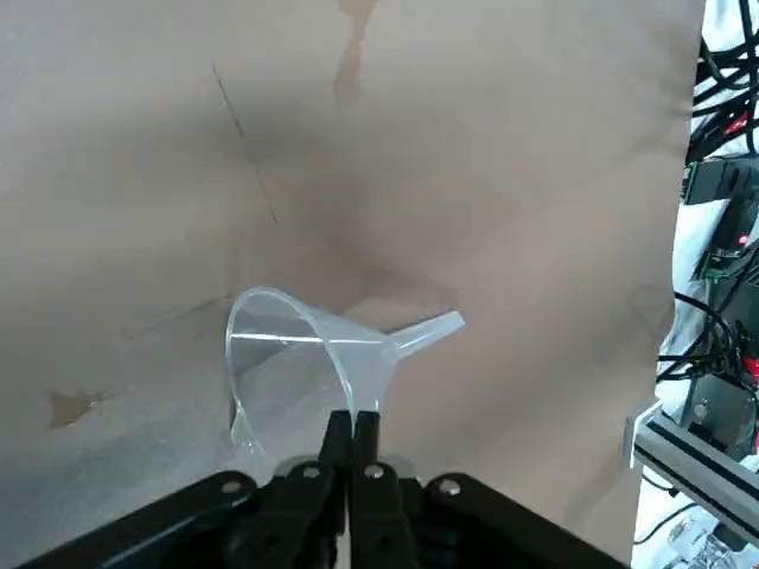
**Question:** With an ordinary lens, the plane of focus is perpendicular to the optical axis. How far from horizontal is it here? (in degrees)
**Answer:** 37

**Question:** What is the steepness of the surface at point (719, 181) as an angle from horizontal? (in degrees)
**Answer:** 8

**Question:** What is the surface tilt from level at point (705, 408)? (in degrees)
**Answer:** 86

